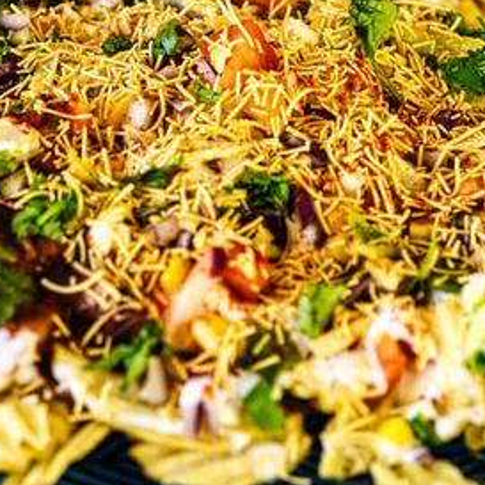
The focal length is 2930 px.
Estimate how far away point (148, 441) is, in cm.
72.2
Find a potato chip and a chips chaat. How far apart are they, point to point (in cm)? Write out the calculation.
Potato chip: at (222, 459), depth ≈ 71.6 cm
Chips chaat: at (256, 217), depth ≈ 76.3 cm
Difference across the image ≈ 5.6 cm
Depth difference = 76.3 − 71.6 = 4.7 cm
Distance = √(difference across the image² + depth difference²) = √(5.6² + 4.7²) = 7.3 cm
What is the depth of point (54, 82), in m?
0.804
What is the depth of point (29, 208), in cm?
76.0
